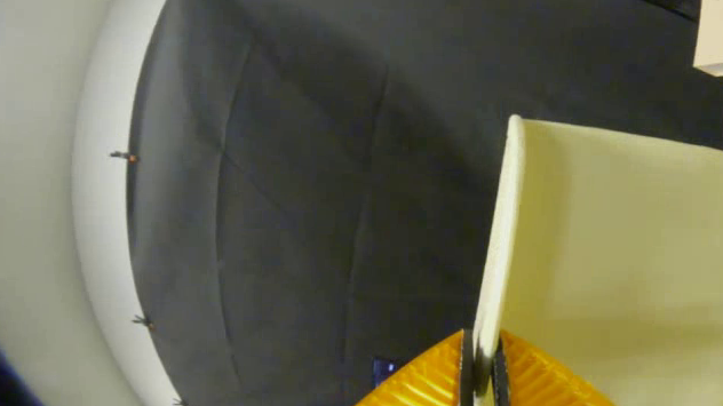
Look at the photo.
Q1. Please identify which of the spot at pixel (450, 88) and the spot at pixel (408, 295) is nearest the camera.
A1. spot at pixel (450, 88)

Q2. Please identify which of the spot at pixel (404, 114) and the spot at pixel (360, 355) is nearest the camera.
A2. spot at pixel (404, 114)

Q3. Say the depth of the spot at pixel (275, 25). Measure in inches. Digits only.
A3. 35.2

